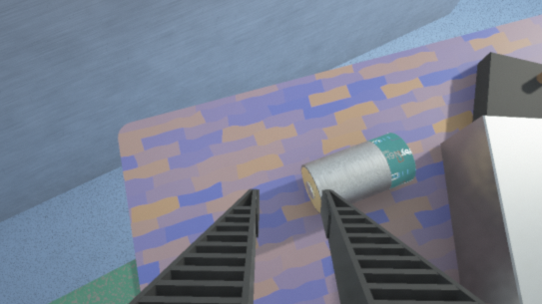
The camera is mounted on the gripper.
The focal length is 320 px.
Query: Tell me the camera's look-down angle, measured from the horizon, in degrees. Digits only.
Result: 71
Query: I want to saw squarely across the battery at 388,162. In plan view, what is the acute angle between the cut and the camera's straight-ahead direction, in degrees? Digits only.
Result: 21
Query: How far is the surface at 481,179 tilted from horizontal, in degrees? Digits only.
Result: 90
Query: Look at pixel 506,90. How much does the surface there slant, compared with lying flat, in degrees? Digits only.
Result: 0
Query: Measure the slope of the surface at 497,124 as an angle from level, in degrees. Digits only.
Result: 0
